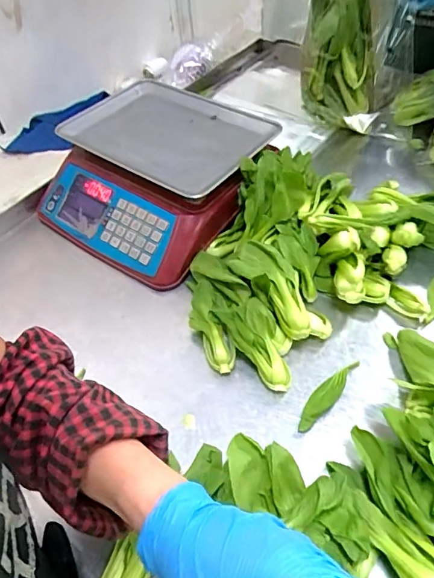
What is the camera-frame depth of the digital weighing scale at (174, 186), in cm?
80.3
